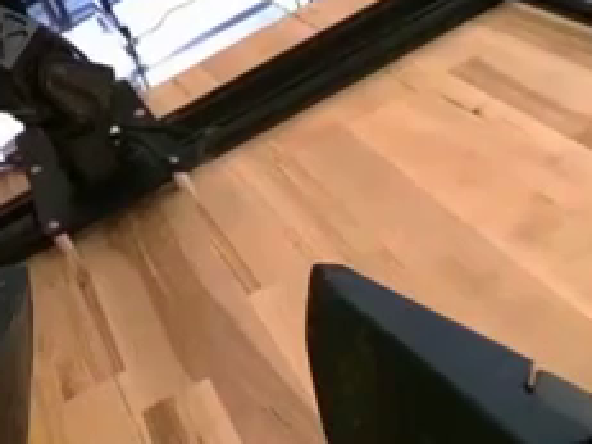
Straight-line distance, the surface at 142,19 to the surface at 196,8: 0.26 metres.
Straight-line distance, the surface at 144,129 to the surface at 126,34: 2.58 metres.
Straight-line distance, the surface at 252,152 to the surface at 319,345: 0.57 metres.
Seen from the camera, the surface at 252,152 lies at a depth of 0.67 metres.
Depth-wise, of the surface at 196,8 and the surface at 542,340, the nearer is the surface at 542,340.
